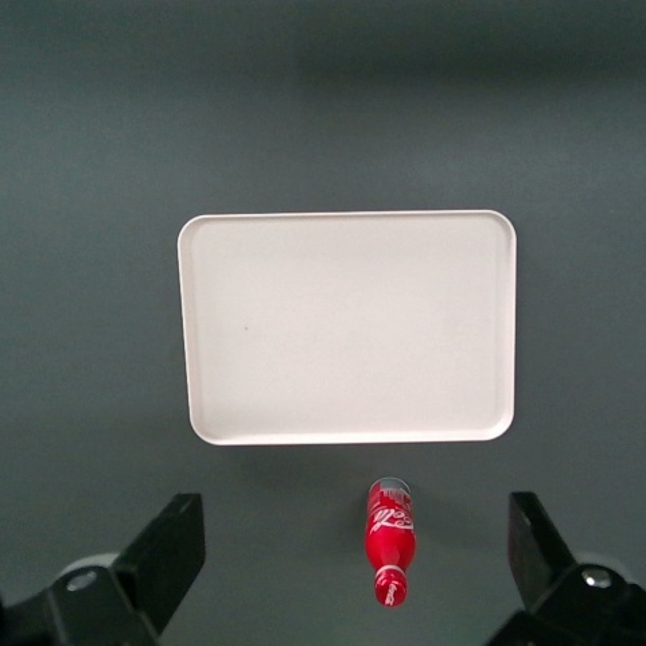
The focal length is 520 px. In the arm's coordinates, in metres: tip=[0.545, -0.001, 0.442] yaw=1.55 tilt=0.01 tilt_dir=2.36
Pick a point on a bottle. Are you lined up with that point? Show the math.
Bottle: pixel (390, 539)
Where the gripper would land: (372, 324)
Error right in the picture ≈ 0.015 m
Error up in the picture ≈ -0.200 m
Picture right, in the arm's axes = (cos(yaw), sin(yaw)) = (cos(1.55), sin(1.55)) = (0.021, 1.000)
Picture up, in the arm's axes = (-sin(yaw), cos(yaw)) = (-1.000, 0.021)
Move = error right × picture right + error up × picture up = 0.015 × (0.021, 1.000) + (-0.200) × (-1.000, 0.021) = (0.200, 0.011) m
New position = tip + move = (0.545, -0.001) + (0.200, 0.011) = (0.745, 0.010) m
Length of the move = √(0.200² + 0.011²) = 0.200 m
Lined up (within 0.02 m)? 0.200 ≥ 0.02, so no
